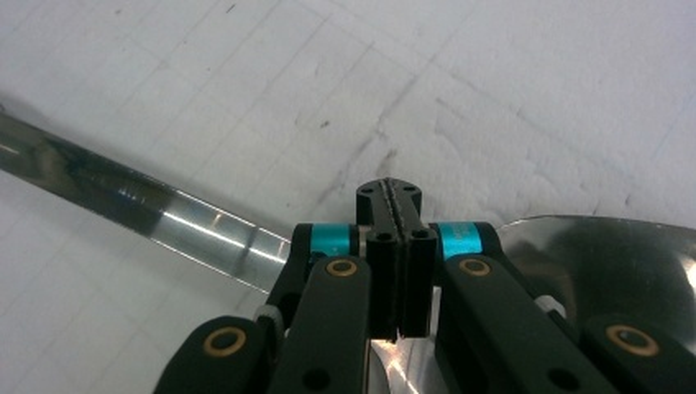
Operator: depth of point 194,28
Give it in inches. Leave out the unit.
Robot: 5.2
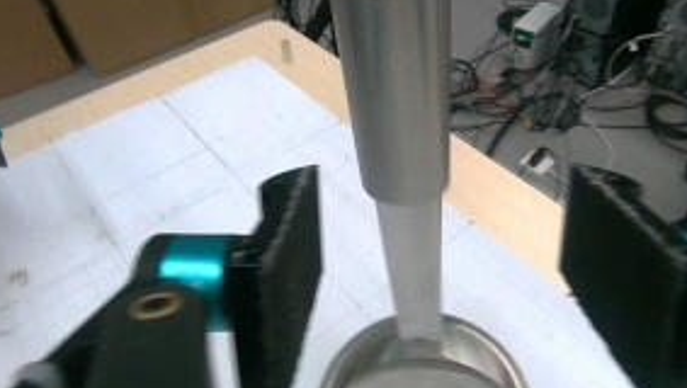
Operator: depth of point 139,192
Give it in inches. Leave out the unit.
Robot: 21.4
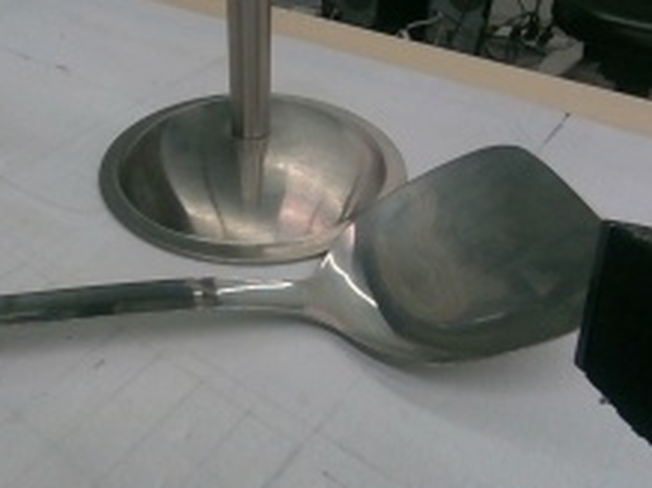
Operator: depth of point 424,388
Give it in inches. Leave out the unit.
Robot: 8.7
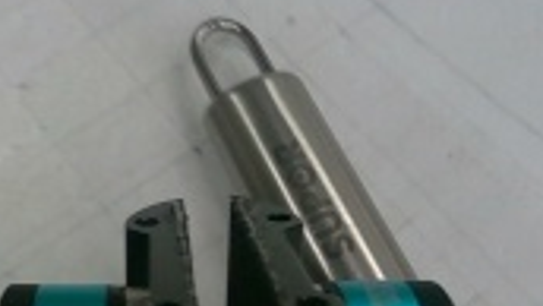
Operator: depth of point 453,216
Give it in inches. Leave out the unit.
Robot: 5.7
